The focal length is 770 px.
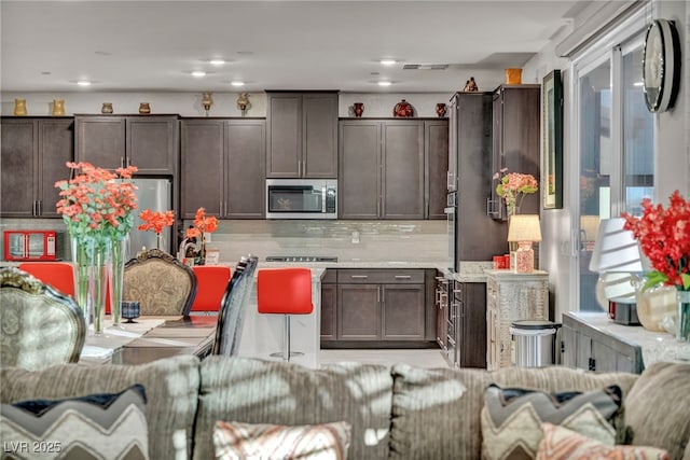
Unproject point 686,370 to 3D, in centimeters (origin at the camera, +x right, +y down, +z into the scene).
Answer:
(100, 41, 225)

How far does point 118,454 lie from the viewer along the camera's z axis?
2.19 meters

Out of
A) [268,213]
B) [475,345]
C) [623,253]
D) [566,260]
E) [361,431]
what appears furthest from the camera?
[268,213]

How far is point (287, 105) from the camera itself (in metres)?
8.45

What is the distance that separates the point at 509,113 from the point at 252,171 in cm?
319

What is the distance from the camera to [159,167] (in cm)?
845

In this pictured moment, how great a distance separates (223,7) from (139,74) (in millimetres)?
2791

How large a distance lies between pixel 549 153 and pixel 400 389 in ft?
13.4

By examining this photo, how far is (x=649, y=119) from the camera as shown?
4.25m

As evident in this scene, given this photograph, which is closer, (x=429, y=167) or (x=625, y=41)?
(x=625, y=41)

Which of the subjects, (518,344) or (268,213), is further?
(268,213)

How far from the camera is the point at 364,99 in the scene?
29.2 feet

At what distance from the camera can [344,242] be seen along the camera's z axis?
8.99m

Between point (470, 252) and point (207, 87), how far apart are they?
3506 mm

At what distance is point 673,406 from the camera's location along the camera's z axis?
2152mm

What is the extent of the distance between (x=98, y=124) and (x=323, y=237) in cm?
282

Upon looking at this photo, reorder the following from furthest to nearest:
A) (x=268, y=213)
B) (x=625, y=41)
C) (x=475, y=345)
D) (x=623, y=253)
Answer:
(x=268, y=213) → (x=475, y=345) → (x=625, y=41) → (x=623, y=253)

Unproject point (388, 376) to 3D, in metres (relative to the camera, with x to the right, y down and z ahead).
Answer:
(0.14, 0.47, 2.44)

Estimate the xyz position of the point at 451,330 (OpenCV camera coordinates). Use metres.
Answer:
(1.01, 0.96, 7.33)

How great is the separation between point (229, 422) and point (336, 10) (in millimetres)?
3644

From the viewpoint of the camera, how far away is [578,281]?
218 inches

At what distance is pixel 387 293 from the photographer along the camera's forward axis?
27.4ft

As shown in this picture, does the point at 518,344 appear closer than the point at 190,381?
No
